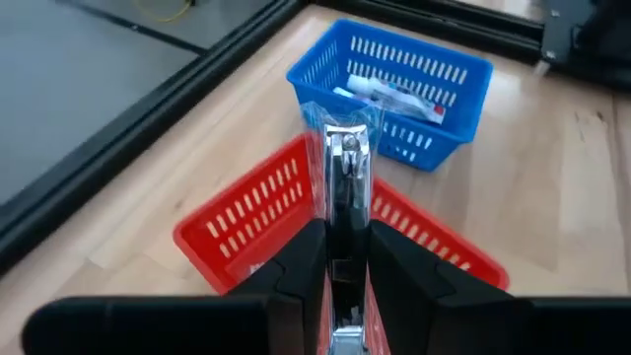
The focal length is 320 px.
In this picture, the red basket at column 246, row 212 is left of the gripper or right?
left

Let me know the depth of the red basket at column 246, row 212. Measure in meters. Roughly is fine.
~0.20 metres

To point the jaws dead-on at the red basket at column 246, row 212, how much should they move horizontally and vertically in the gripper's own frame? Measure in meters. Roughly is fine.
left: 0.06 metres / down: 0.03 metres

